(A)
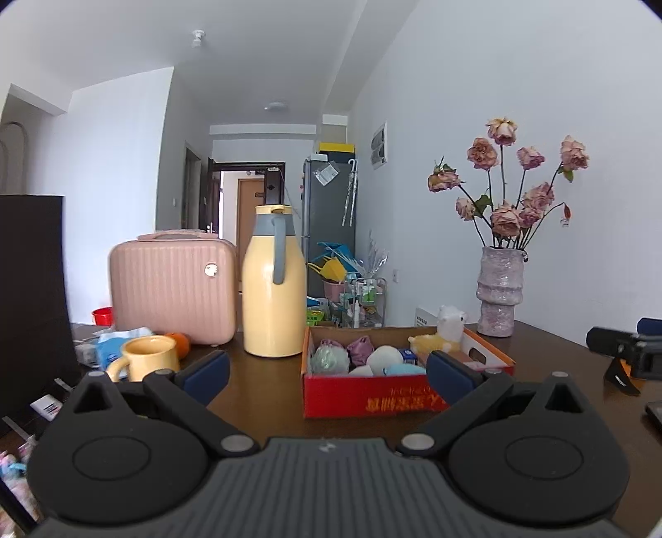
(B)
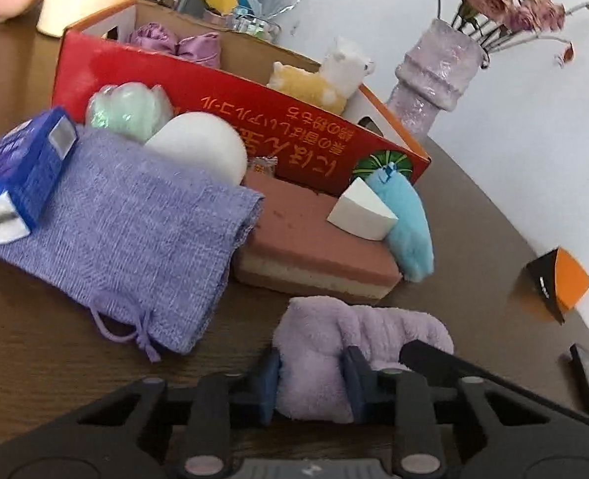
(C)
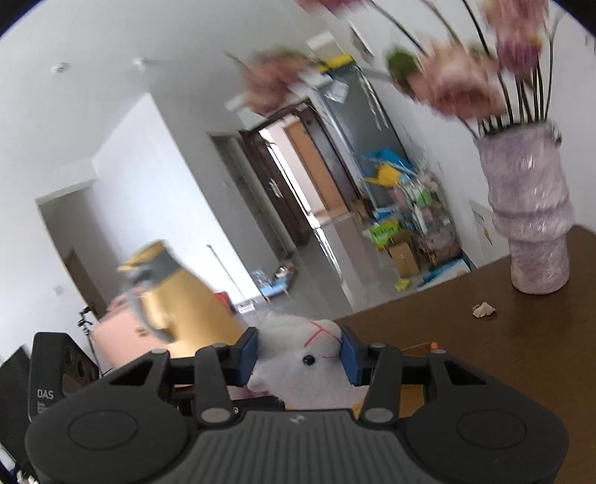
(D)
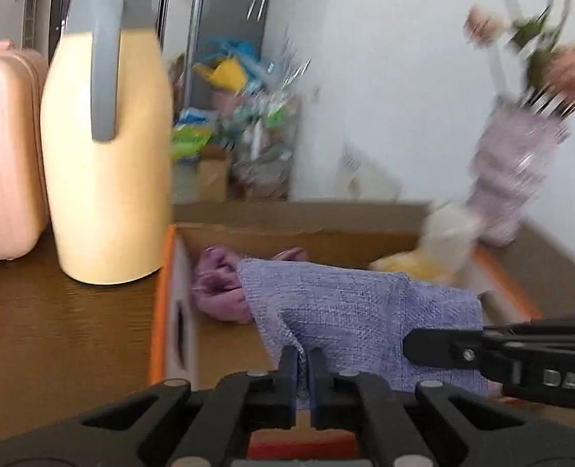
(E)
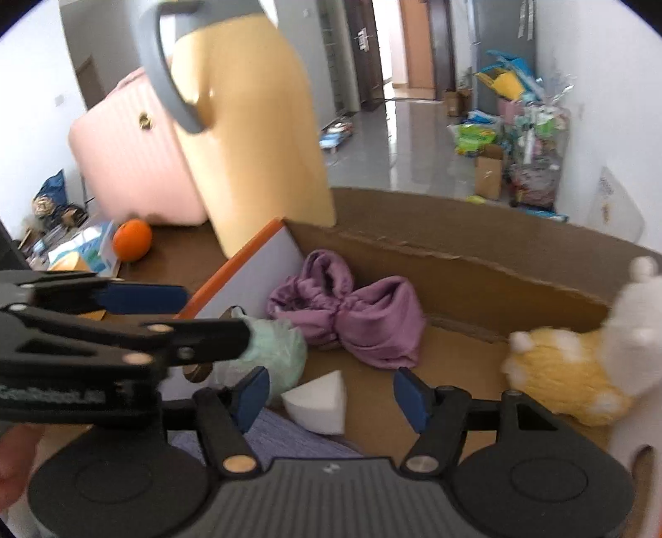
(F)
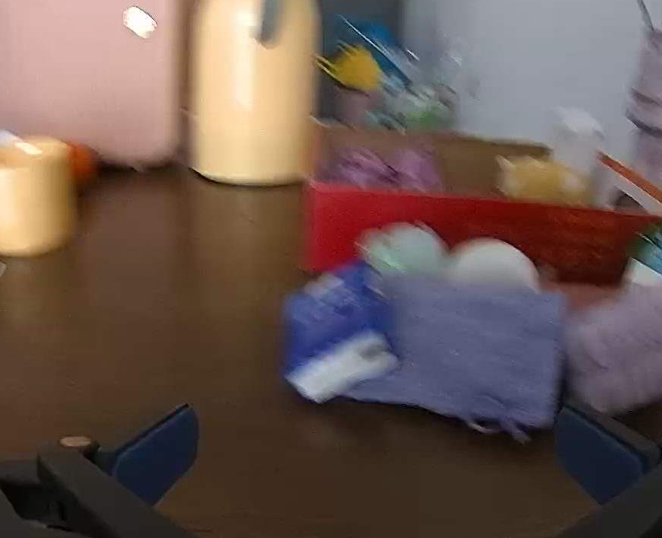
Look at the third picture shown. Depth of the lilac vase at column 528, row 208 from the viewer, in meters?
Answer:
about 0.25 metres
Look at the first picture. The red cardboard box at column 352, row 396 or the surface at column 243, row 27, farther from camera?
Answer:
the surface at column 243, row 27
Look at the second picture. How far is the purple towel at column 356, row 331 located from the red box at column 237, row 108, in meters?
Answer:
about 0.19 metres
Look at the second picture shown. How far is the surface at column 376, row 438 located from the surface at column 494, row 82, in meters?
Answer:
about 0.84 metres
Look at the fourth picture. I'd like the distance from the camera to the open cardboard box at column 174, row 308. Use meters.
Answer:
about 0.28 metres
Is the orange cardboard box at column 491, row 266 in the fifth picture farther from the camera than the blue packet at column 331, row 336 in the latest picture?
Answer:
no
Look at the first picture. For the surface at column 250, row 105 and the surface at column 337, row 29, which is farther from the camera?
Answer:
the surface at column 250, row 105
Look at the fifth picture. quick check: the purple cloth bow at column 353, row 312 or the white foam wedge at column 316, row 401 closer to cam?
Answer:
the white foam wedge
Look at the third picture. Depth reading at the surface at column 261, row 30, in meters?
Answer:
about 2.14 metres
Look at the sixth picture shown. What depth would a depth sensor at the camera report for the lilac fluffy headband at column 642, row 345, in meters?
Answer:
about 0.26 metres
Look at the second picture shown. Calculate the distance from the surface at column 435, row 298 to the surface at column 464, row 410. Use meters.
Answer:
about 0.22 metres
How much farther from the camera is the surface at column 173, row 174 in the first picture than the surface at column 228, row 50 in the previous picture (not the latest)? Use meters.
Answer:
2.71 metres
